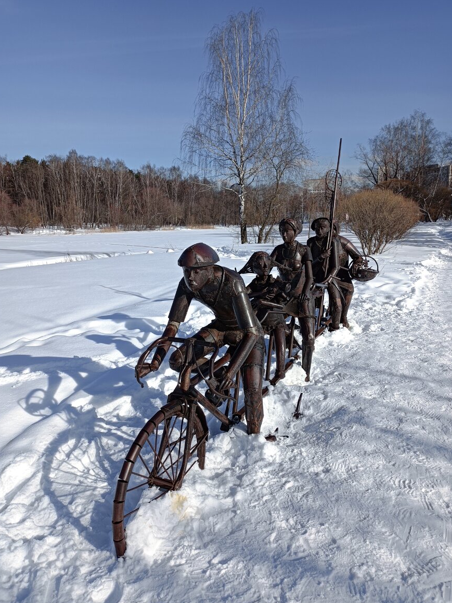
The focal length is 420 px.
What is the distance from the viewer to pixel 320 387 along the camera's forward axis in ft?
13.7

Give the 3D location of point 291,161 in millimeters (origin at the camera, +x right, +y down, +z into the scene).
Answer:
(2903, -6226, 18732)

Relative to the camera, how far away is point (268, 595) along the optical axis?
6.18ft

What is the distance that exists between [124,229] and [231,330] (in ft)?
149

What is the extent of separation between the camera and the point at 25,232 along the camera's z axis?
3610cm

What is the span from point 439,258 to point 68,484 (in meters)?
16.3

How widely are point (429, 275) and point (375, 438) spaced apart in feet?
32.5

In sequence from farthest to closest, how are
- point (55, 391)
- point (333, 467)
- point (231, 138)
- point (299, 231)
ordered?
1. point (231, 138)
2. point (299, 231)
3. point (55, 391)
4. point (333, 467)

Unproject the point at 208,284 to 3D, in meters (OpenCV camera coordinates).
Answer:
(-0.11, -0.11, 2.76)

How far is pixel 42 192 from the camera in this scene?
50358 mm

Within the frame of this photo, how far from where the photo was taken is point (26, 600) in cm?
188

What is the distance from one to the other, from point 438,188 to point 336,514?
5582 centimetres

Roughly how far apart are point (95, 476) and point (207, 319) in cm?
398

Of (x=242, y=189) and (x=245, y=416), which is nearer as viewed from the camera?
(x=245, y=416)

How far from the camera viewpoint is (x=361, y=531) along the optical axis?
7.39 ft

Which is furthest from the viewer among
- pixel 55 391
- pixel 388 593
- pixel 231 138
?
pixel 231 138

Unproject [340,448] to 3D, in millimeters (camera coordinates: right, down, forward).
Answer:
(829, 1061, 3047)

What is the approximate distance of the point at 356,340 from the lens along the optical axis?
5704mm

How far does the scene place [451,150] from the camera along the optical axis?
40904 mm

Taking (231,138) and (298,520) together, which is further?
(231,138)

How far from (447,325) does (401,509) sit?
15.0ft

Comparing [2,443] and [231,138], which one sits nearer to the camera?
[2,443]

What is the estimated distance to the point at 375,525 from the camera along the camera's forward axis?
229cm
